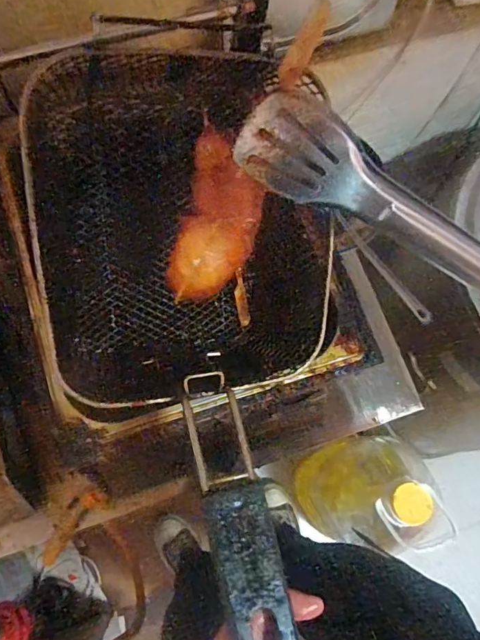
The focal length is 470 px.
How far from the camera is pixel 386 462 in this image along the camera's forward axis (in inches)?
54.37

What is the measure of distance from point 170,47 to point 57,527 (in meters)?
0.56

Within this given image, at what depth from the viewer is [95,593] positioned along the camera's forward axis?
4.072 ft

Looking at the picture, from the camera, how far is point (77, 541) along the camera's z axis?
1.27 meters

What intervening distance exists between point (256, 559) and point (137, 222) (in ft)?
0.86

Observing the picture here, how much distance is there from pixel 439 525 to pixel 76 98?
1.09 metres

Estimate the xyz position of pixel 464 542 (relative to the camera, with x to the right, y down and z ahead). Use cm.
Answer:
(76.4, 76.9, 166.2)

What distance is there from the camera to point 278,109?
9.16 inches

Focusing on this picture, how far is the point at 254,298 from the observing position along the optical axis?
414mm

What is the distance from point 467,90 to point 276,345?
0.75 m

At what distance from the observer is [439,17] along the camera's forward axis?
2.587 ft

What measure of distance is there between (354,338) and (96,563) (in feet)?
3.97

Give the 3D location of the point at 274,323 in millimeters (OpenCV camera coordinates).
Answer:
(28, 3, 415)

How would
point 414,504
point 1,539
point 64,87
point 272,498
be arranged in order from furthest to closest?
point 272,498, point 414,504, point 1,539, point 64,87

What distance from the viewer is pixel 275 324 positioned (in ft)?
1.36

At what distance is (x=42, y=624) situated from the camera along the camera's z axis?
1143 mm

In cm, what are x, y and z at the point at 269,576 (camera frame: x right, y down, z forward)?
(1.5, 14.4, 25.9)

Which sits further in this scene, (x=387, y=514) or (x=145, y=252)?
(x=387, y=514)

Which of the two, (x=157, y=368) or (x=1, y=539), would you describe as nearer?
(x=157, y=368)

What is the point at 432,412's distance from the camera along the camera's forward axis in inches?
41.19

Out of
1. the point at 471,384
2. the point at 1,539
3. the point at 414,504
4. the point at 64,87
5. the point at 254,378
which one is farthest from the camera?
the point at 414,504

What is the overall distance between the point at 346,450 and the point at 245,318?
3.758 ft
